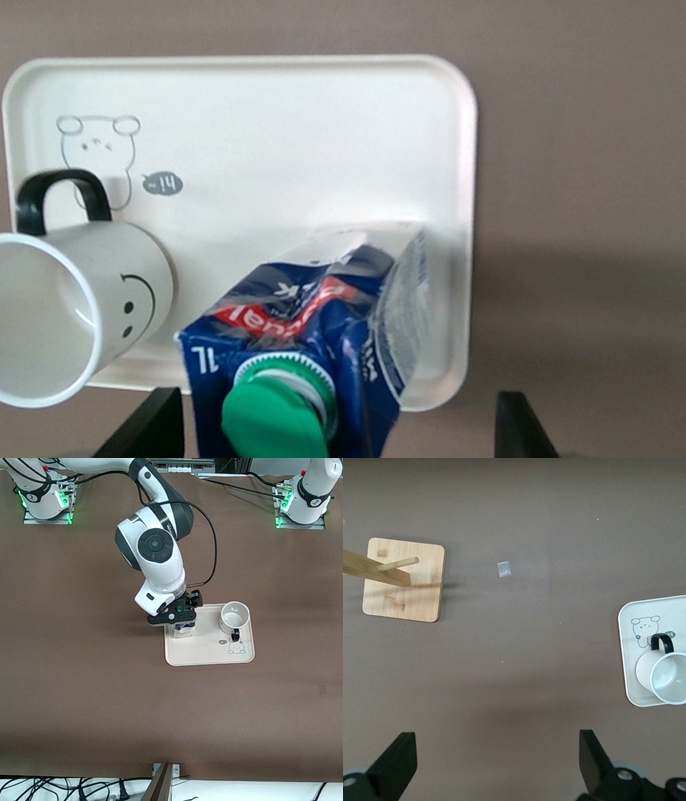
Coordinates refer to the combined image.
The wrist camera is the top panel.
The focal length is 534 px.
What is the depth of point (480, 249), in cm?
33.1
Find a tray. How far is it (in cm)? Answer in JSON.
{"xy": [282, 113], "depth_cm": 33.3}
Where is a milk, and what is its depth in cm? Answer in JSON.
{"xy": [310, 348], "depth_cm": 14.7}
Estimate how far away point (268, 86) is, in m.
0.331
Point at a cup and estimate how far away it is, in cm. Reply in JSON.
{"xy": [62, 307], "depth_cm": 35.0}
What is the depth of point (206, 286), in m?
0.355
